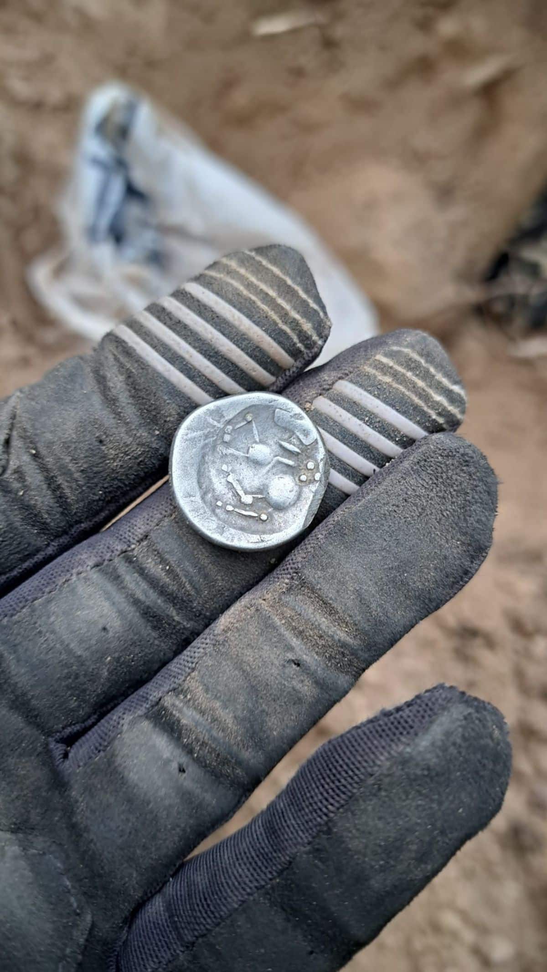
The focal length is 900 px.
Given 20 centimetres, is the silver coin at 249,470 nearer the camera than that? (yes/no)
Yes

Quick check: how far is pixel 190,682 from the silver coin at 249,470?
3.4 centimetres

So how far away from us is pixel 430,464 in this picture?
13.3 centimetres

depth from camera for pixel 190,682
13.1 centimetres

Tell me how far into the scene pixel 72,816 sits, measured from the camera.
12.9 centimetres

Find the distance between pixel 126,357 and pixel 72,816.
7.0 centimetres

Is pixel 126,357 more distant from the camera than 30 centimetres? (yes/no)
No

